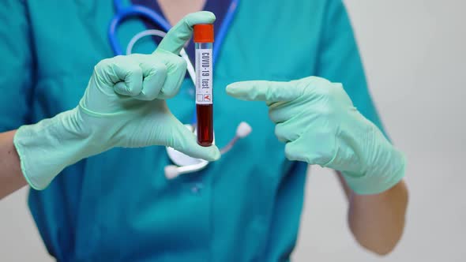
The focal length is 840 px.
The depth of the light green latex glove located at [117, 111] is 68.1 centimetres.
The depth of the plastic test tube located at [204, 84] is 66.9 centimetres.
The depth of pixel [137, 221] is 76.2 centimetres.
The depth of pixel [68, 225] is 78.6 centimetres.
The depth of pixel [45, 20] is 75.2 centimetres.
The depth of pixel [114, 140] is 70.0 centimetres.
